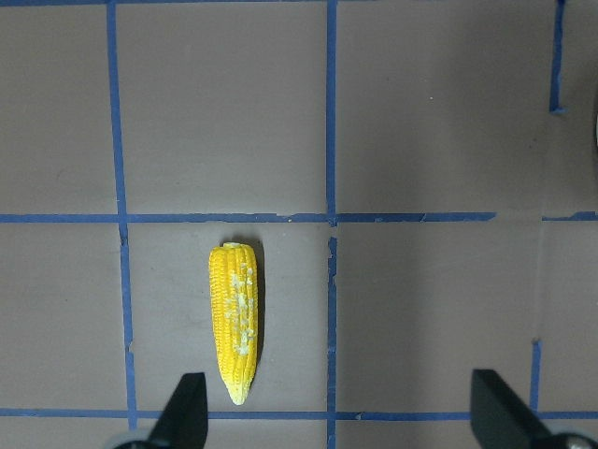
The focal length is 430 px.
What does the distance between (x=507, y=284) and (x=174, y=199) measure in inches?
15.50

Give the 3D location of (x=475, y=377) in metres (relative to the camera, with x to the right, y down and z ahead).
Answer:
(0.057, 0.050, 0.143)

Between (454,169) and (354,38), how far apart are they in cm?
18.0

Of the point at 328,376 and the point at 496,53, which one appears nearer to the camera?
the point at 496,53

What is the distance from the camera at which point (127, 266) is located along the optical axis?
1.649 ft

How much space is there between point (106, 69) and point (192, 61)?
0.313 feet

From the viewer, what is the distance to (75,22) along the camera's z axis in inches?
18.49

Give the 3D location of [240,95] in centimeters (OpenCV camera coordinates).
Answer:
(-6.7, -14.3, 47.7)

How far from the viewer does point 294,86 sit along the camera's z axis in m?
0.47

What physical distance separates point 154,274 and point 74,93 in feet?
0.72

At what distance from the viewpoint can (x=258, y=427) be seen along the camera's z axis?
1.721 ft

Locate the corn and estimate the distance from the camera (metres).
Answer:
(234,319), 0.458 metres

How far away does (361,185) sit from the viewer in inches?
19.17

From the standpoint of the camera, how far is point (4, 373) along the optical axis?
521mm

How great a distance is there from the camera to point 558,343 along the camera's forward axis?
0.51 meters

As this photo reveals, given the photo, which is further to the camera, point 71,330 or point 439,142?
point 71,330

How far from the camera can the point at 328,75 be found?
1.550 feet
